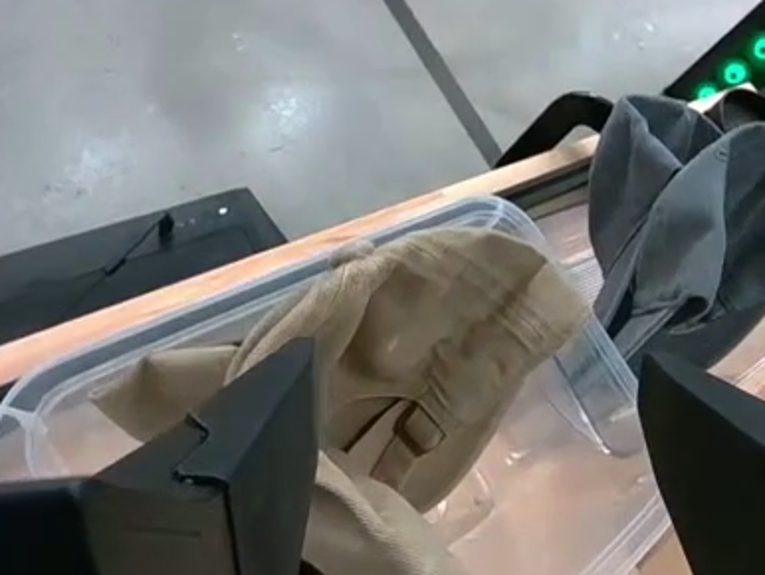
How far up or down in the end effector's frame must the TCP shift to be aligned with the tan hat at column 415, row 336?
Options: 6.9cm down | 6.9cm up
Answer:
6.9cm down
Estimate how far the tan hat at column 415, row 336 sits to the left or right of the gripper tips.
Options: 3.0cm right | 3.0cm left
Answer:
3.0cm left
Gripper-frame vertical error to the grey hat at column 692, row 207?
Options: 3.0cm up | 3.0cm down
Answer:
3.0cm down
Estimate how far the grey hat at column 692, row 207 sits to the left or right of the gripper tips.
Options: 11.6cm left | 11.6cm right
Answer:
11.6cm right
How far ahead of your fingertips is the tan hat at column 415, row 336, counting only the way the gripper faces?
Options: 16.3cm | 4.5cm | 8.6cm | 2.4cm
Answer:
16.3cm
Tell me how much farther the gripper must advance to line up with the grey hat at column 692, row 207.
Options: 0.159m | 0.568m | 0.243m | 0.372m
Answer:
0.243m
